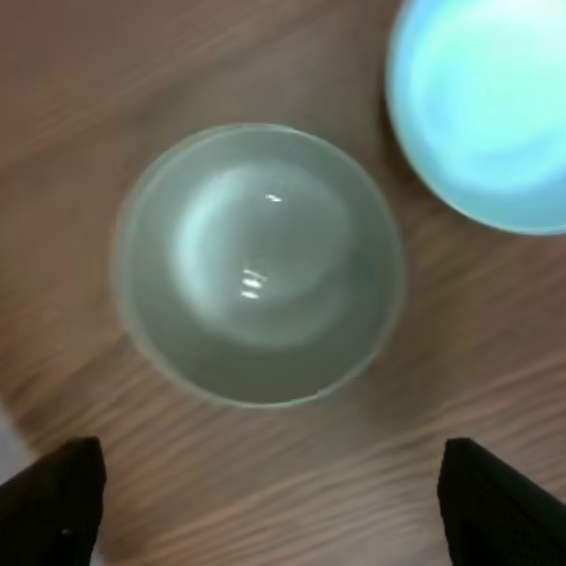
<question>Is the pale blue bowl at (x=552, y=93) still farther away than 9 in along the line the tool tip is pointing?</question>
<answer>no</answer>
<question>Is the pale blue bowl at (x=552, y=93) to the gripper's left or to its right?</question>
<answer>For the pale blue bowl at (x=552, y=93), it's right.</answer>
